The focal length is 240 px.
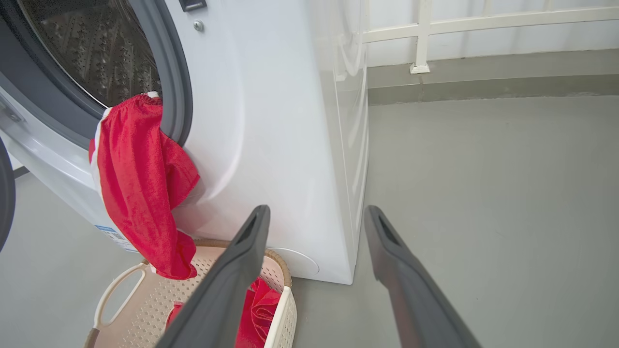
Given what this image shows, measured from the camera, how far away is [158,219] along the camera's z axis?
0.979ft

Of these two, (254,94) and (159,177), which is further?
(159,177)

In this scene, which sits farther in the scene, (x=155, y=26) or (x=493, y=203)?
(x=493, y=203)

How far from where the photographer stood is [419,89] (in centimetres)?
86.3

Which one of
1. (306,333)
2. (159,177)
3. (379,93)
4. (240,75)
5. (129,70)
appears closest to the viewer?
(240,75)

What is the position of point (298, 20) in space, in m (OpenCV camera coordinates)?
(-0.007, -0.103, 0.155)

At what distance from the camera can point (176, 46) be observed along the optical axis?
0.21 m

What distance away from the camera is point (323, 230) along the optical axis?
315 mm

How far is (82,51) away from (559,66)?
1.35 meters

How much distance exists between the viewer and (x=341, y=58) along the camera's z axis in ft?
0.83

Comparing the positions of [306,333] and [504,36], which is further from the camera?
[504,36]

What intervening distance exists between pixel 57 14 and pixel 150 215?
39.1cm

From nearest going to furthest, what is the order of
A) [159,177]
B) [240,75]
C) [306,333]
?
[240,75] < [159,177] < [306,333]

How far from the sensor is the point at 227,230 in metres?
0.38

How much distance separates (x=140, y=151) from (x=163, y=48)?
5.26 inches

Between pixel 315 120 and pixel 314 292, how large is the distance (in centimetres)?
36.4

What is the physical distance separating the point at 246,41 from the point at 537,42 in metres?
1.27

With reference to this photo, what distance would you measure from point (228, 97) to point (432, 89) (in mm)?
851

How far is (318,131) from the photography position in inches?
8.31

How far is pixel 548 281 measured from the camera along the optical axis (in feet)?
1.23

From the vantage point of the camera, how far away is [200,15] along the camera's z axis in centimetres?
18.5

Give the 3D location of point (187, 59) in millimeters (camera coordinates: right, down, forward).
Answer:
(-112, -106, 216)

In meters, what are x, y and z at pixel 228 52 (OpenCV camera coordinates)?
(-0.067, -0.102, 0.196)
